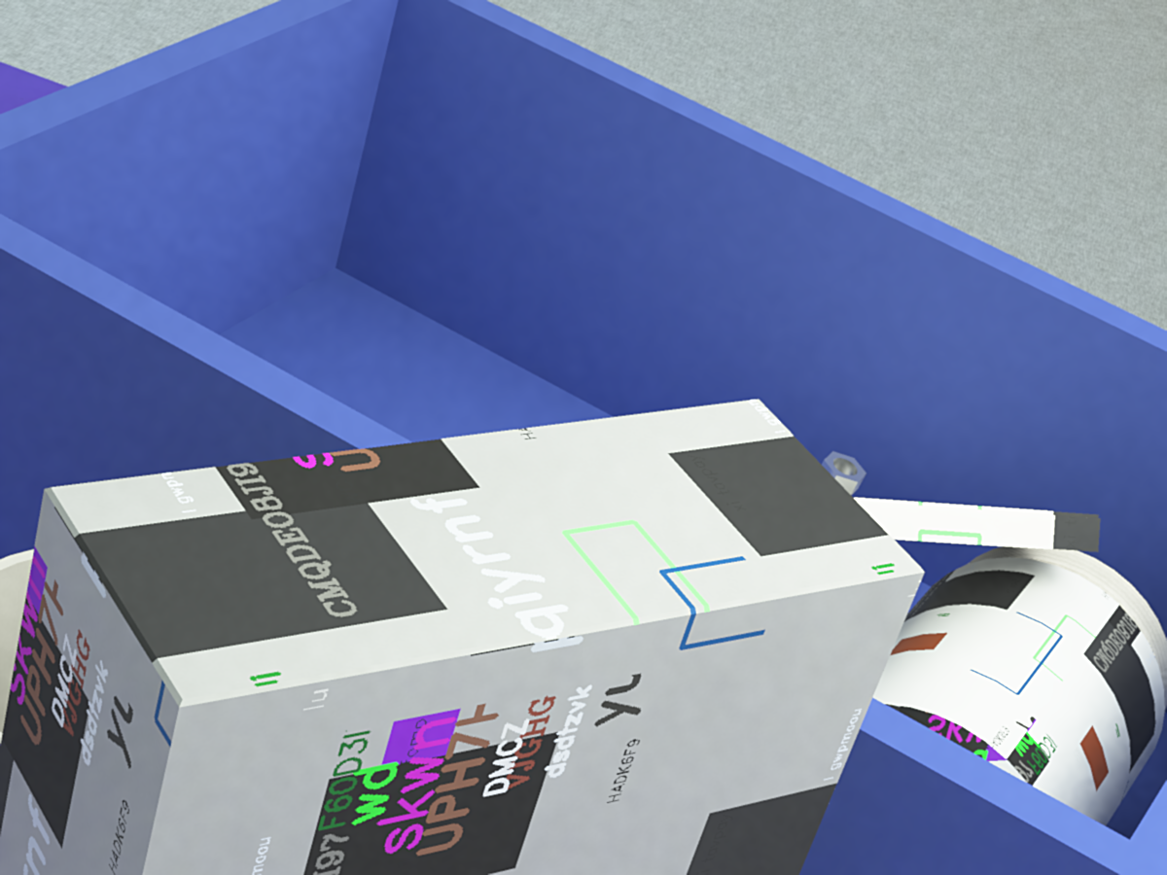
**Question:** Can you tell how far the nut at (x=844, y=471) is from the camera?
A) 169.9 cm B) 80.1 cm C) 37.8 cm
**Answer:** B

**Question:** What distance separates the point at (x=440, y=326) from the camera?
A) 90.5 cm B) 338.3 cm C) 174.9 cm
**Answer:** A

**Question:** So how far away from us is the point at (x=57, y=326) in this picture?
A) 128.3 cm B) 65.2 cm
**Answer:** B

